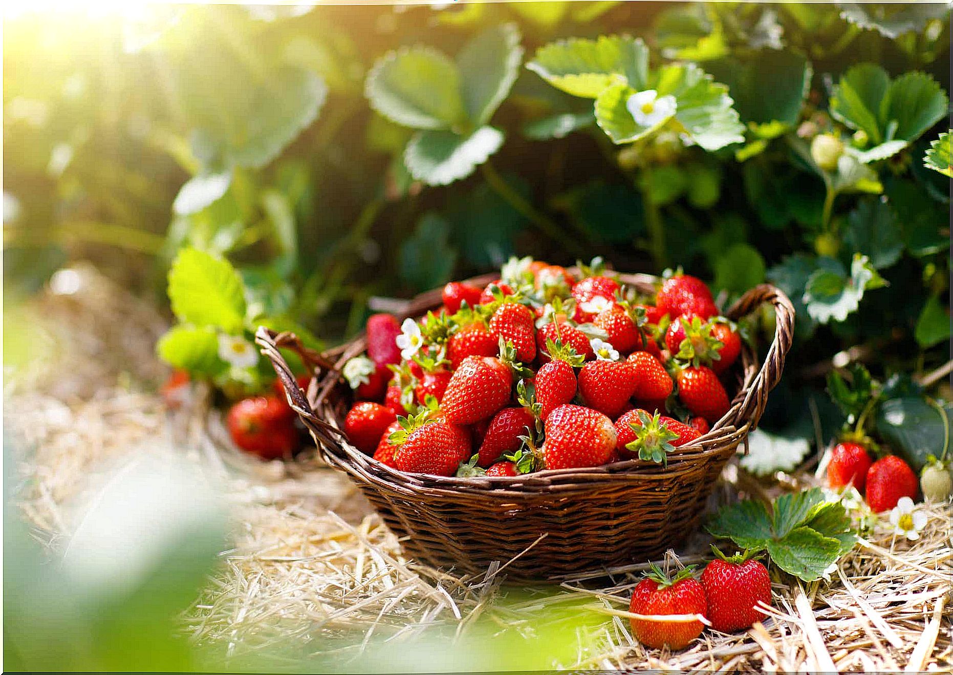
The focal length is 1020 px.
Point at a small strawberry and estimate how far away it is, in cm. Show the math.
Location: (735, 591)
Endpoints: (733, 632), (736, 555)
Apparent span = √((736 - 733)² + (632 - 555)²) = 77 px
True span ≈ 3.9 cm
Distance = focal length · true span / apparent span = 1020 · 3.9 / 77 = 51.7 cm
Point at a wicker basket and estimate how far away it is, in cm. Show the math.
Location: (538, 500)
Endpoints: (331, 465), (720, 469)
Apparent span = √((720 - 331)² + (469 - 465)²) = 389 px
True span ≈ 20.7 cm
Distance = focal length · true span / apparent span = 1020 · 20.7 / 389 = 54.3 cm
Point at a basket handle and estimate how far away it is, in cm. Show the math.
Location: (773, 354)
Endpoints: (754, 428), (771, 285)
Apparent span = √((771 - 754)² + (428 - 285)²) = 144 px
True span ≈ 7.8 cm
Distance = focal length · true span / apparent span = 1020 · 7.8 / 144 = 55.2 cm
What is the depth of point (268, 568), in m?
0.598
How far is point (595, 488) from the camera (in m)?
0.499
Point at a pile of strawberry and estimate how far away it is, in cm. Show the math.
Location: (540, 375)
Endpoints: (354, 398), (740, 346)
Apparent span = √((740 - 354)² + (398 - 346)²) = 389 px
True span ≈ 21.7 cm
Distance = focal length · true span / apparent span = 1020 · 21.7 / 389 = 56.9 cm
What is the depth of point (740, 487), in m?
0.646
